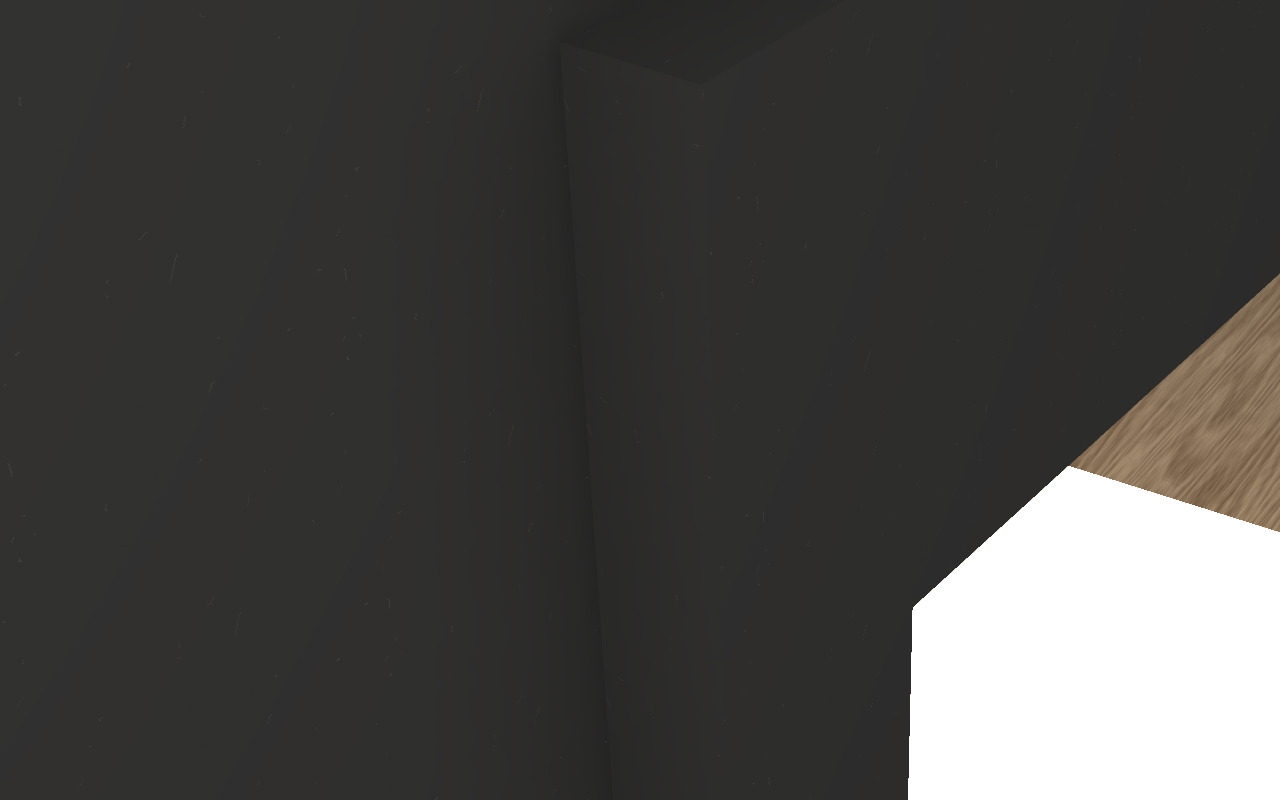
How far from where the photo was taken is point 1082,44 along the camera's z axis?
453 millimetres

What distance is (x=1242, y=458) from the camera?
6.896 feet

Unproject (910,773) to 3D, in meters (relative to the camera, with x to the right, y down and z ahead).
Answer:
(0.070, 0.097, 0.603)

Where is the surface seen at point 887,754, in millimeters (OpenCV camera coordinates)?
(45, 65, 423)

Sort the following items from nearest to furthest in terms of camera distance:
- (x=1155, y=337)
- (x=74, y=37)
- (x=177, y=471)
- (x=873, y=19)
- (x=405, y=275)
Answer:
1. (x=74, y=37)
2. (x=177, y=471)
3. (x=405, y=275)
4. (x=873, y=19)
5. (x=1155, y=337)

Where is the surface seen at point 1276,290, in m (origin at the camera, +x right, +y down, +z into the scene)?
(0.644, -0.111, 2.344)

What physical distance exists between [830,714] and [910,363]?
0.210ft

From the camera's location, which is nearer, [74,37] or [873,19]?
[74,37]

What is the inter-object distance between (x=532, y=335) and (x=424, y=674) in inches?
2.12

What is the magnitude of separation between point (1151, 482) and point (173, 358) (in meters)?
1.866

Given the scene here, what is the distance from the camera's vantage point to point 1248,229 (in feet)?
1.812

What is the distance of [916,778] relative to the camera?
23.67 inches

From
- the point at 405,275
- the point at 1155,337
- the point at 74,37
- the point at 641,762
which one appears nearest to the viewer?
the point at 74,37

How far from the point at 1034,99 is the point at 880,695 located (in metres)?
0.119

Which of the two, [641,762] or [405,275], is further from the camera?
[641,762]

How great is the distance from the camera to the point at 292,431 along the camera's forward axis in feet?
1.008

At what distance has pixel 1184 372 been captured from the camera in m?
2.225

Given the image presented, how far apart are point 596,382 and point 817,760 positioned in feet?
0.295

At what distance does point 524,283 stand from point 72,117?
0.090 metres

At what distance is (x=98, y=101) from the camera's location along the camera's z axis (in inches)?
10.37

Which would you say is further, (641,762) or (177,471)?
(641,762)

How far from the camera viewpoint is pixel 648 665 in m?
0.376

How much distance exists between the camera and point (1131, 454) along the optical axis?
6.939 ft
